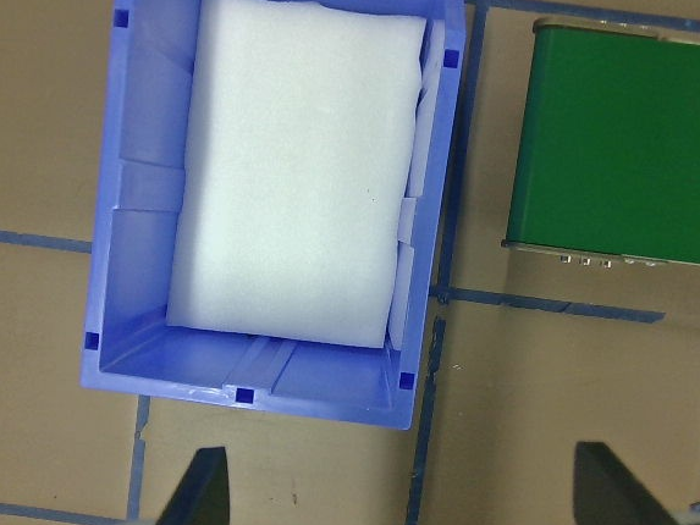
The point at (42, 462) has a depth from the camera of 491 millimeters.
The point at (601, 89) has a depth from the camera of 379 millimeters.
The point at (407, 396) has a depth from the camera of 333 millimeters.
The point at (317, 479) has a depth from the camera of 483 millimeters.
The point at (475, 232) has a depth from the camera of 460 millimeters.
